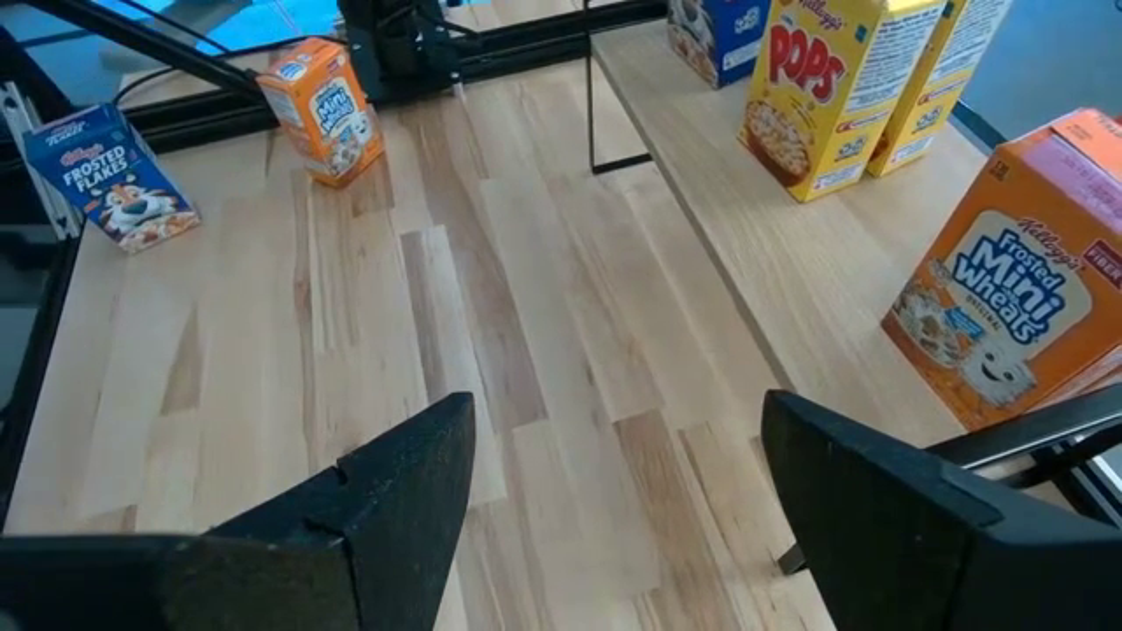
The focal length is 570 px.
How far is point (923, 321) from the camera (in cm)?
26.6
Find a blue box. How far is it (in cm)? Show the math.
Pixel: (92, 156)
Edge pixels: (76, 207), (147, 147)
Size in the image = sqrt((147 - 76)^2 + (207 - 147)^2) = 93 px
True size ≈ 8.2 cm
Depth = focal length * true size / size in the image = 570 * 8.2 / 93 = 50.3 cm
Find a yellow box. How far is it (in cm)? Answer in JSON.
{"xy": [844, 44], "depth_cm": 27.5}
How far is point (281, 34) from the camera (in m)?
0.764
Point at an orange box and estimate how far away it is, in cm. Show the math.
Pixel: (309, 85)
Edge pixels: (293, 51), (358, 171)
Size in the image = sqrt((358 - 293)^2 + (171 - 51)^2) = 136 px
True size ≈ 12.6 cm
Depth = focal length * true size / size in the image = 570 * 12.6 / 136 = 52.8 cm
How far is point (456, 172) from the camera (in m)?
0.601
